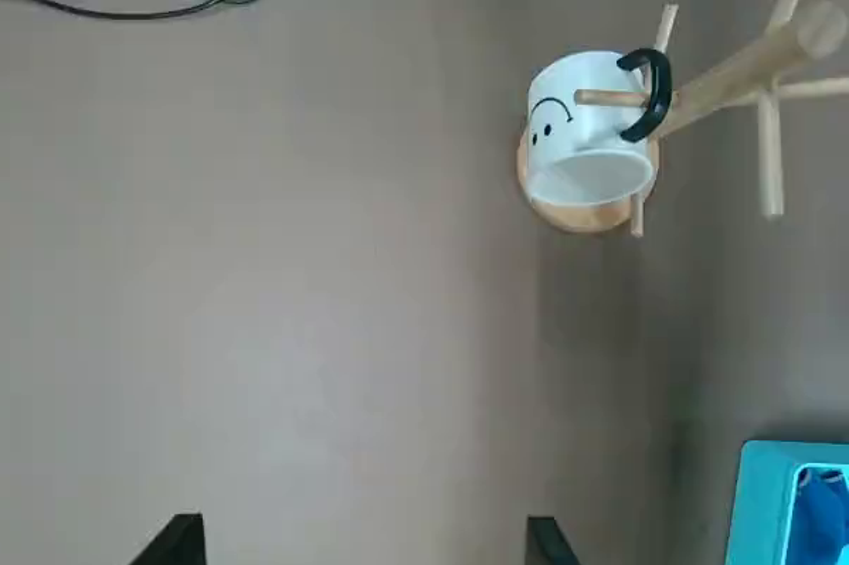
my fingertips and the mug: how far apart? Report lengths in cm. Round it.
~35 cm.
